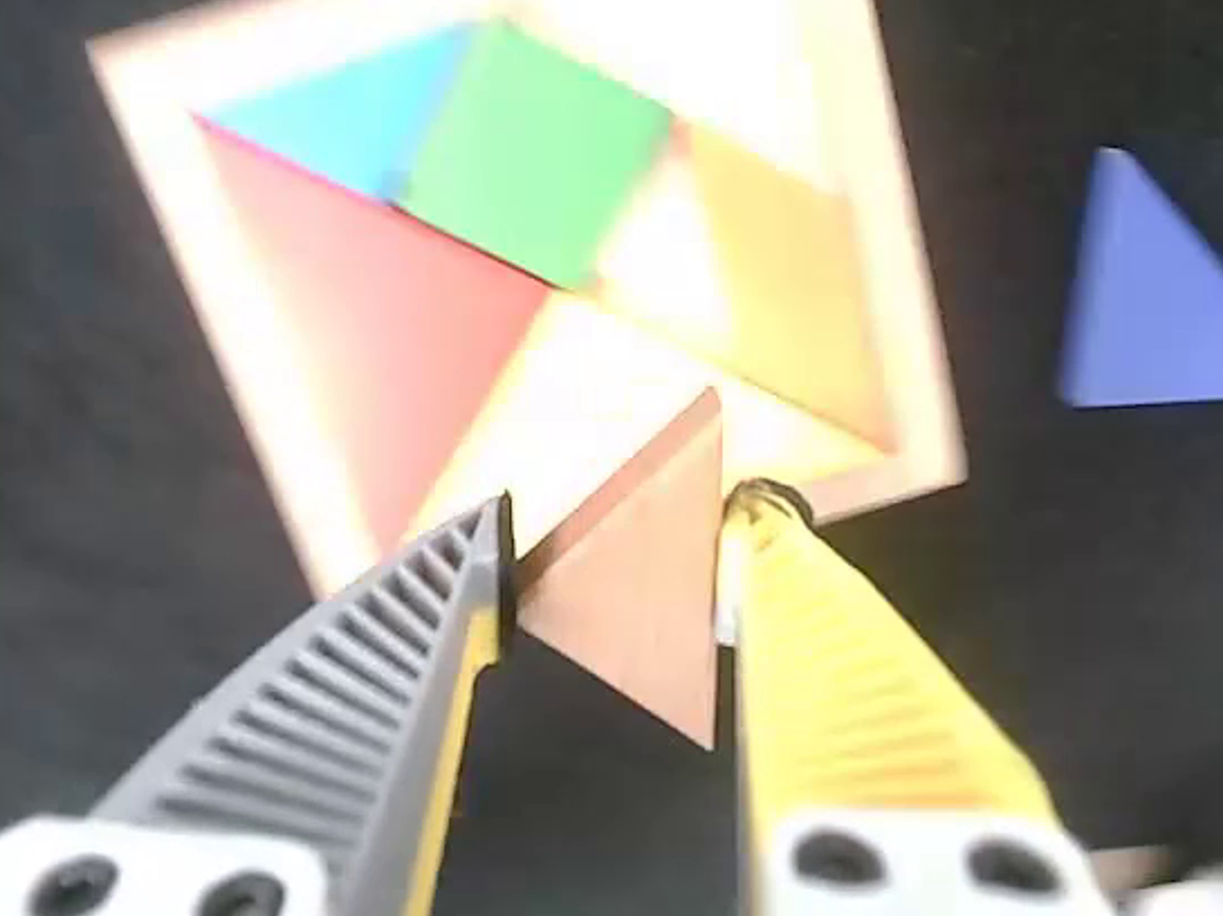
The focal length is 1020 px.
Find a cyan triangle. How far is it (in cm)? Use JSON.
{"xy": [351, 122], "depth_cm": 17.5}
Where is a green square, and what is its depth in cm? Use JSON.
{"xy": [539, 144], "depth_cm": 17.5}
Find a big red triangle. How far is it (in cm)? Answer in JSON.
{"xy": [405, 319], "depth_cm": 18.6}
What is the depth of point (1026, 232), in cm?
18.2
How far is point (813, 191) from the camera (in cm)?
17.8
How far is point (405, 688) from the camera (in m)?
0.094
